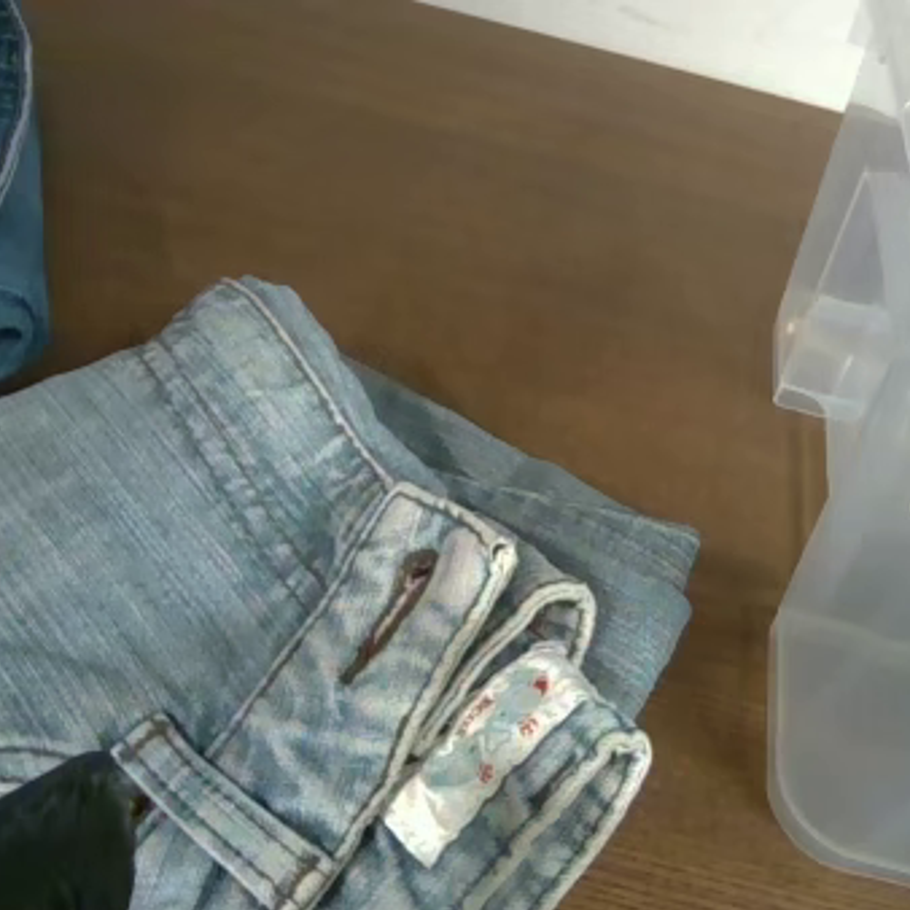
**Would you say the light denim at (x=90, y=577) is left or right of the gripper? Reply in plain English.**
Left, no doubt.

**How far ahead along the tool axis is the light denim at (x=90, y=577) from the TCP? No need to be exact. Reply in plain English.**
About 9cm, forward only.

